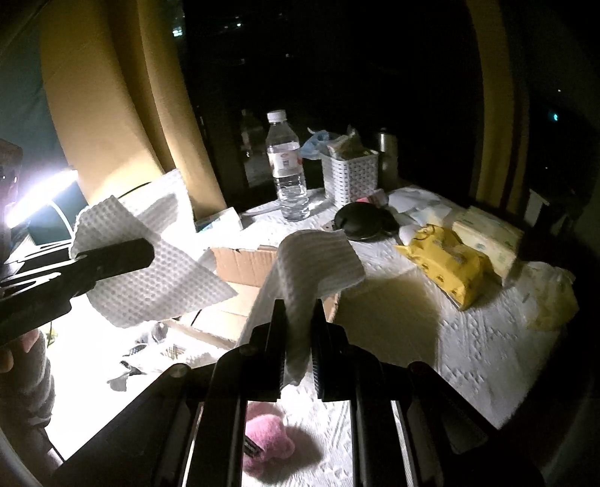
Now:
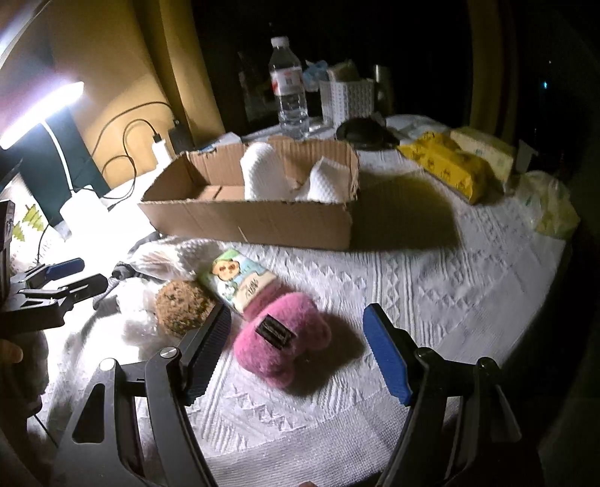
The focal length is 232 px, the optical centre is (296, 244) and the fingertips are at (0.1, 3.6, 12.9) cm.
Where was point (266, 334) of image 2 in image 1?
[242, 447]
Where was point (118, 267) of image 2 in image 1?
[125, 359]
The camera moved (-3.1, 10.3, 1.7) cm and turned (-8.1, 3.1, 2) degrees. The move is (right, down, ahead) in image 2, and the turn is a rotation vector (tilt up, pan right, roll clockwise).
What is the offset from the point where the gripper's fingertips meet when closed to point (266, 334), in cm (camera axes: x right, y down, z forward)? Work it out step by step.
In image 1: (242, 447)
Lens distortion: too large to triangulate
Depth ≈ 15.1 cm
Right of the camera ≈ -2.1 cm
Down from the camera ≈ 6.2 cm
From the fingertips = (right, down, depth) - fingertips = (-2.1, 6.2, 15.1) - (0.1, 3.6, 12.9) = (-2.2, 2.6, 2.2) cm
Between the fingers? no
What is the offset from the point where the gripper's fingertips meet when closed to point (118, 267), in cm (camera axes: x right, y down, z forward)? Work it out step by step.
In image 1: (125, 359)
Lens distortion: too large to triangulate
Depth ≈ 21.1 cm
Right of the camera ≈ -20.9 cm
Down from the camera ≈ 2.6 cm
From the fingertips = (right, down, depth) - fingertips = (-20.9, 2.6, 21.1) - (0.1, 3.6, 12.9) = (-21.0, -1.0, 8.2) cm
Between the fingers? no
